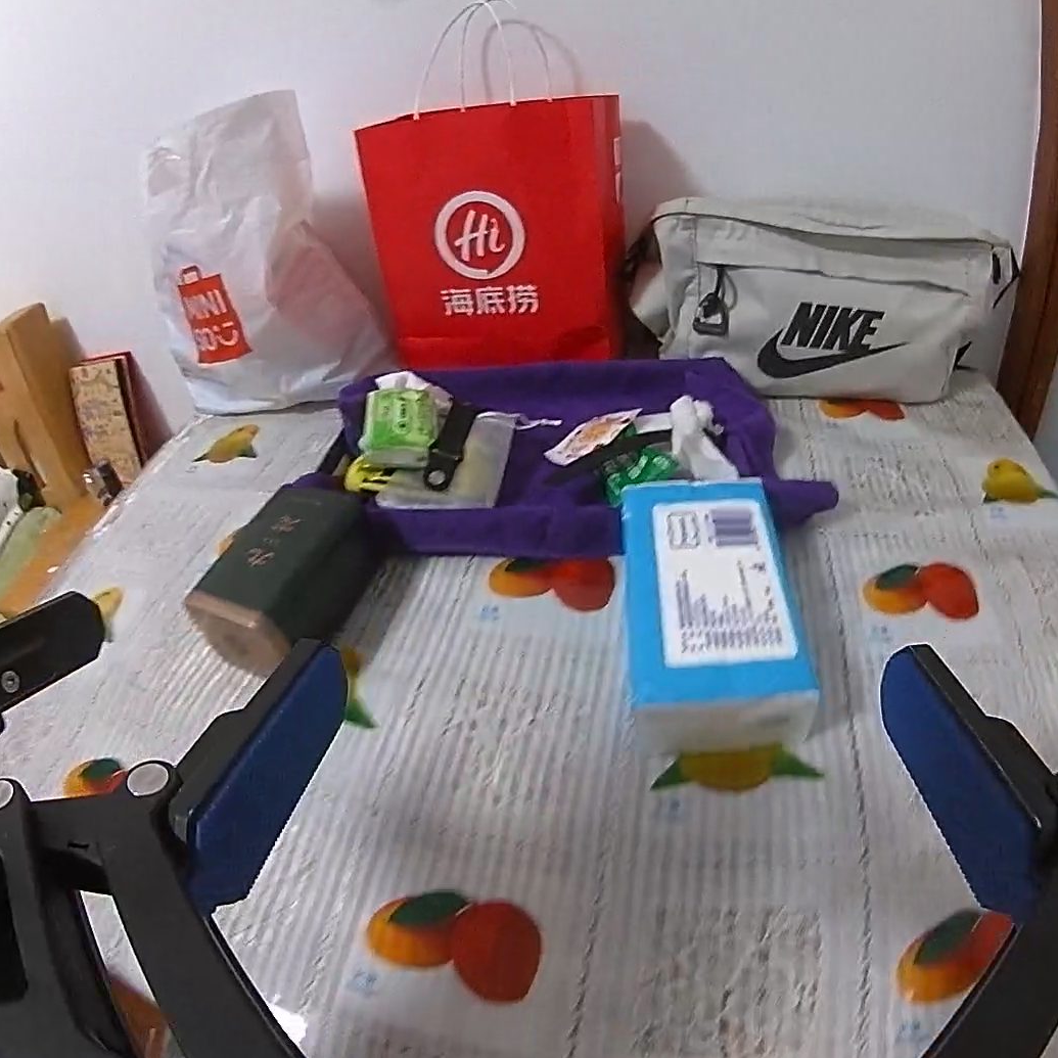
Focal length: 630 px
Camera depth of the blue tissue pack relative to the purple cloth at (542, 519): closer.
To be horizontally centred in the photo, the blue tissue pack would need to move left.
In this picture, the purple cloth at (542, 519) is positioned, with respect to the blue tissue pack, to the left.
